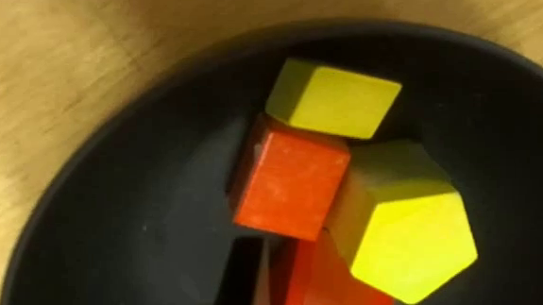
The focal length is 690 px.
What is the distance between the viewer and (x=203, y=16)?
20.8 cm

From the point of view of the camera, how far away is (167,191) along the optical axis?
0.726 ft

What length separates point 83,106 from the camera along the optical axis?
214mm

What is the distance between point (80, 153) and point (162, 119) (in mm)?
49

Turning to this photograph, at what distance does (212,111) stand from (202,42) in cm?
2.1

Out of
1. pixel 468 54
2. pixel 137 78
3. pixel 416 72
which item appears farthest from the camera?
pixel 137 78

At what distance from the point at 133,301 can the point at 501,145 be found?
0.418ft

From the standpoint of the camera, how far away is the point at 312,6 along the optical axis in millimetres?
211

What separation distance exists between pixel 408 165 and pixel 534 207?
0.041m

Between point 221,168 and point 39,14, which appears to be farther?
point 221,168

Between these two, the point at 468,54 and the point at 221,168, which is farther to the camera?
the point at 221,168

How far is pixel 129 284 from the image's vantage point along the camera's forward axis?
0.740ft

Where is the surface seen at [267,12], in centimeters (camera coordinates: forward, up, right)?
(21.0, 4.1, -0.1)

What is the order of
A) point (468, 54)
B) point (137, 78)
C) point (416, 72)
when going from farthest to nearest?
point (137, 78)
point (416, 72)
point (468, 54)

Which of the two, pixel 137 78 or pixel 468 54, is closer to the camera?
pixel 468 54

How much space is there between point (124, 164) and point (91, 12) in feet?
0.144

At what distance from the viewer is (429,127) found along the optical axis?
0.704ft

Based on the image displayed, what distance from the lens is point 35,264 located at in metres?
0.166

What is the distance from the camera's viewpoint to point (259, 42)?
0.143m

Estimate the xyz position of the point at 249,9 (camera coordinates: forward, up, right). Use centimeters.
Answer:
(20.9, 4.2, -0.6)

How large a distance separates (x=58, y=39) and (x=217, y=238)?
0.079 metres

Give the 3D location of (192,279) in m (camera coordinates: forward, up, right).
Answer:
(0.238, -0.044, -0.027)

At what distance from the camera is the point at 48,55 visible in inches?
8.11
